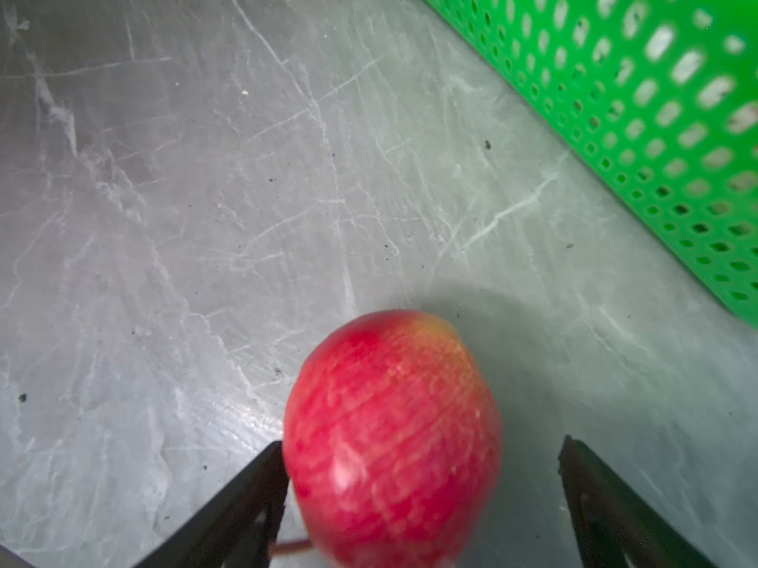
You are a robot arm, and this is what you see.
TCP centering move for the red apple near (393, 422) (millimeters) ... left 7; up 33
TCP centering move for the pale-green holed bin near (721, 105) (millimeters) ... right 61; up 88
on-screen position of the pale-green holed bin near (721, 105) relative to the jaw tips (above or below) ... above
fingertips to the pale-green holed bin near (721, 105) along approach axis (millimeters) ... 12
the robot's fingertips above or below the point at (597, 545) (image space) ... above
